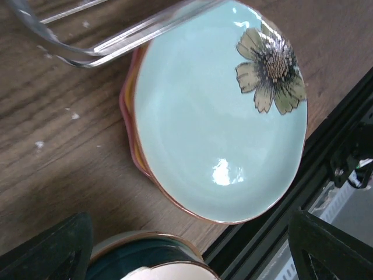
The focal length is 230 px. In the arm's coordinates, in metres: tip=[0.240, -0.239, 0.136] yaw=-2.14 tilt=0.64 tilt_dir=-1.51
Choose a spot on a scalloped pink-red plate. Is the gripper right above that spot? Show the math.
Scalloped pink-red plate: at (125, 102)
Going straight down, the gripper lands at: (116, 172)
Error right in the image: about -0.001 m
Error up in the image: about 0.059 m
Image right, in the arm's axes = (cos(yaw), sin(yaw)) = (cos(-2.14), sin(-2.14)) = (-0.539, -0.842)
Image up, in the arm's axes = (-sin(yaw), cos(yaw)) = (0.842, -0.539)
Move = error right * image right + error up * image up = -0.001 * (-0.539, -0.842) + 0.059 * (0.842, -0.539) = (0.050, -0.031) m
New position = tip + move = (0.240, -0.239) + (0.050, -0.031) = (0.290, -0.270) m
Length of the move = sqrt(0.050^2 + (-0.031)^2) = 0.059 m
Lined up (within 0.02 m)? 0.059 >= 0.02, so no
